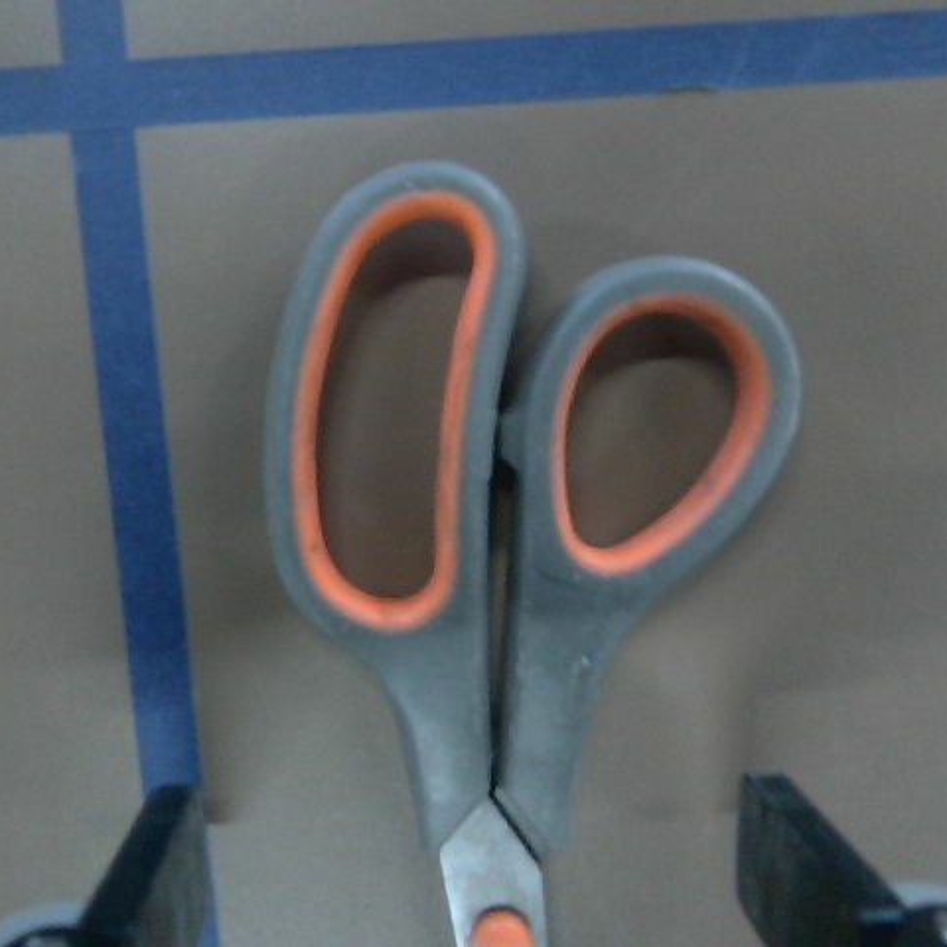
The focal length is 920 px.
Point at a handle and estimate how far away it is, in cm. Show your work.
Pixel: (421, 640)
Endpoints: (265, 492), (488, 507)
Apparent size = sqrt((488 - 265)^2 + (507 - 492)^2) = 224 px
Physical size ≈ 3.4 cm
Distance = focal length * physical size / apparent size = 920 * 3.4 / 224 = 14.0 cm
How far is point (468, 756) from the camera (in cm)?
14.2
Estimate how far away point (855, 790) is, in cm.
15.3
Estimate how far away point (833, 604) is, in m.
0.150
